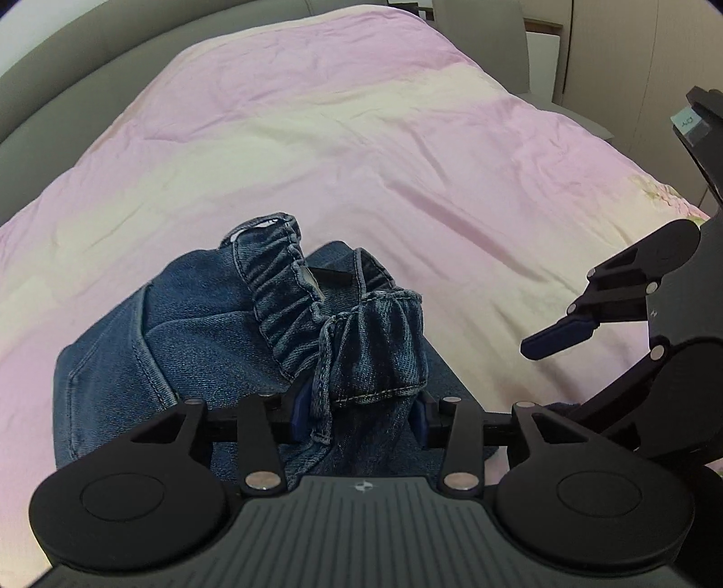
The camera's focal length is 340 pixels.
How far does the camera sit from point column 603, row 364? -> 182 mm
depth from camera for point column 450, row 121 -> 371 mm
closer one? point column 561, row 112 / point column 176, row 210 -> Point column 176, row 210
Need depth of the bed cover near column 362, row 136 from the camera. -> 375 mm
